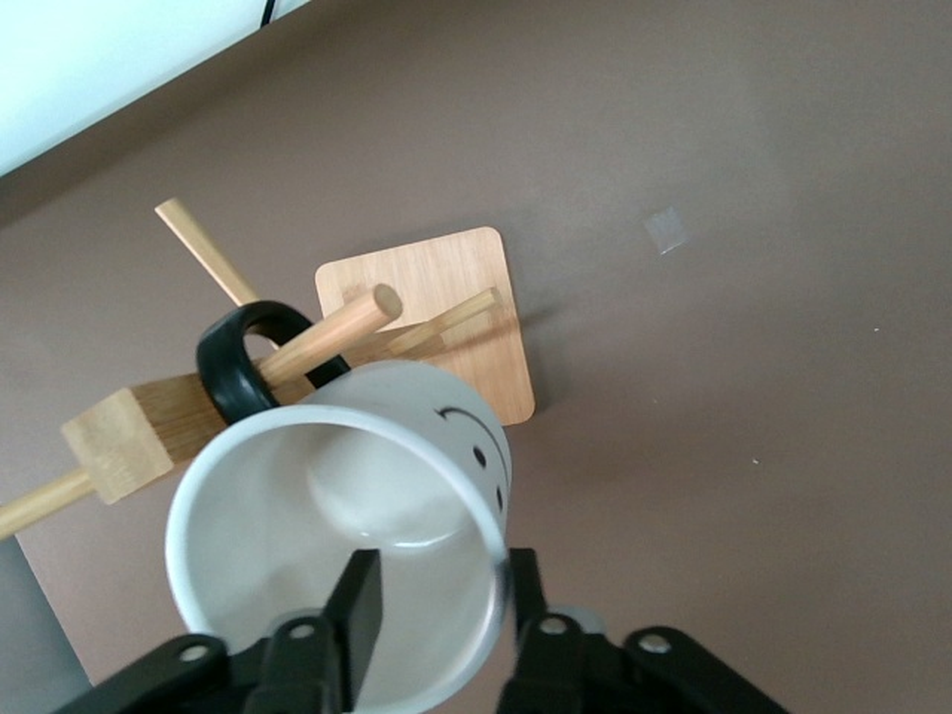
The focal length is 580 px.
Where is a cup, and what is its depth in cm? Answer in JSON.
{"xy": [391, 461], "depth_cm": 20.6}
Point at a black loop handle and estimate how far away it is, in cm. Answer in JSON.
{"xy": [240, 393], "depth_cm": 16.3}
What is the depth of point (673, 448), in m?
0.463
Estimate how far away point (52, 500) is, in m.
0.178
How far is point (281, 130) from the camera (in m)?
0.483
